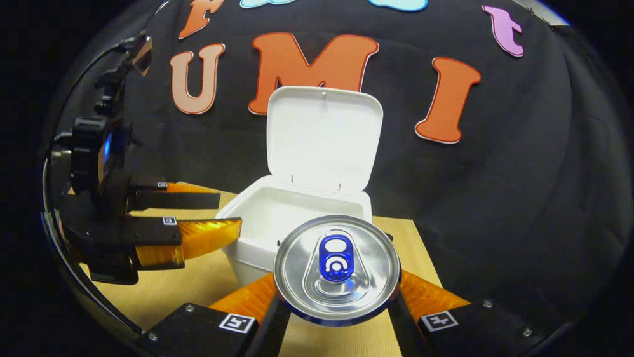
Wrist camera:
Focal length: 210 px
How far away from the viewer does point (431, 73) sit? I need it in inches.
15.6in

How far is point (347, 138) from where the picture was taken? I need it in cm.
30.6cm

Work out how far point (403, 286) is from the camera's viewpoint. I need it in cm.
9.9cm

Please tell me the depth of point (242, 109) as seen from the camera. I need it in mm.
555mm

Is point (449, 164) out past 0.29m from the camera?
yes

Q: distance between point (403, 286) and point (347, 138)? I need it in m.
0.252m

